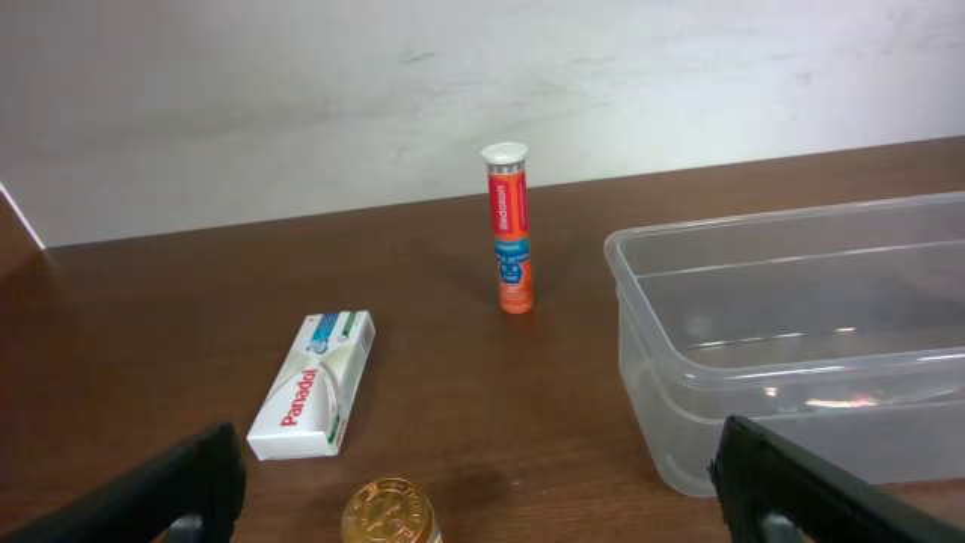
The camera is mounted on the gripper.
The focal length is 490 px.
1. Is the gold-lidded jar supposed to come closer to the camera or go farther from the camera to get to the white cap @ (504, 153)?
Farther.
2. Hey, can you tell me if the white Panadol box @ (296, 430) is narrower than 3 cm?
Nope.
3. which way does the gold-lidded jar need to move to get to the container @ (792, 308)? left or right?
Right.
